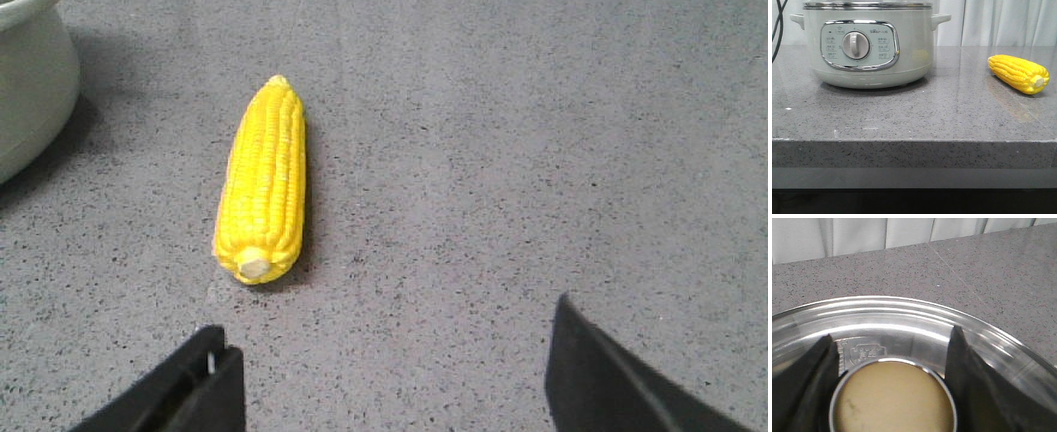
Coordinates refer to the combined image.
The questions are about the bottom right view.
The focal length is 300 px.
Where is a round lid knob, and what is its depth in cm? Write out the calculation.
Location: (892, 405)
Edges: (830, 405), (955, 405)
Span in the image = 955 - 830 = 125 px
Physical span ≈ 4.0 cm
Distance from the camera = focal length · physical span / span in the image = 300 · 4.0 / 125 = 9.6 cm
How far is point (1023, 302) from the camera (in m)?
0.458
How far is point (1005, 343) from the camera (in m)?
0.197
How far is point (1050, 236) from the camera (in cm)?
64.4
